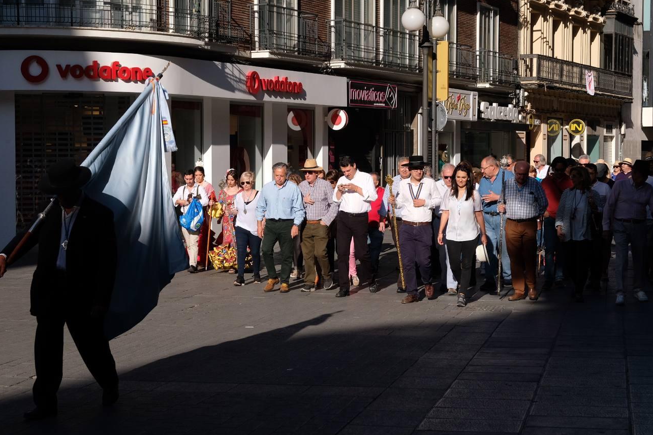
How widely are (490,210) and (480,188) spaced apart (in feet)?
1.16

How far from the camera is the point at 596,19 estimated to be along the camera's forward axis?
4246 cm

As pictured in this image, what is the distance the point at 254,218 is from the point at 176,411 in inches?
299

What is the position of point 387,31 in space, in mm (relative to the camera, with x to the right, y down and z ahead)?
(1768, -5361, 27021)

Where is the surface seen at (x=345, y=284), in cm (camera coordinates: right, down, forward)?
(27, 93, 1306)

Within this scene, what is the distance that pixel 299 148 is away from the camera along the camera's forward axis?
2495 cm

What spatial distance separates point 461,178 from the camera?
12.2 m

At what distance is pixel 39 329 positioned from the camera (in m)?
6.61

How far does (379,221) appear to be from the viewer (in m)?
14.6

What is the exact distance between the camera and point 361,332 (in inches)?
397

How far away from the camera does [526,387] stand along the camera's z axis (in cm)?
733

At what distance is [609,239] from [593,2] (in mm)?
31420

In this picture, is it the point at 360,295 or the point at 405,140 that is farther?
the point at 405,140

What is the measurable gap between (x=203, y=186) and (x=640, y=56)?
37244mm

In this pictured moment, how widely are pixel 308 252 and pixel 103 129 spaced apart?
7.87 meters

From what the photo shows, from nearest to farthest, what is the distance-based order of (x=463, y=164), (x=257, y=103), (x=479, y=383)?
1. (x=479, y=383)
2. (x=463, y=164)
3. (x=257, y=103)

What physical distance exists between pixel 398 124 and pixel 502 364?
21.2m

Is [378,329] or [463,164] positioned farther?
[463,164]

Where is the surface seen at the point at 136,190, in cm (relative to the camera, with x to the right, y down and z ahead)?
(-149, -21, 740)

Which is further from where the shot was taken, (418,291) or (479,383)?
(418,291)

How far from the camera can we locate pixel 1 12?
18.9 metres

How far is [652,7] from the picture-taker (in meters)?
48.0

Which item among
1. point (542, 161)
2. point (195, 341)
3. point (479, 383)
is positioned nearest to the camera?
point (479, 383)
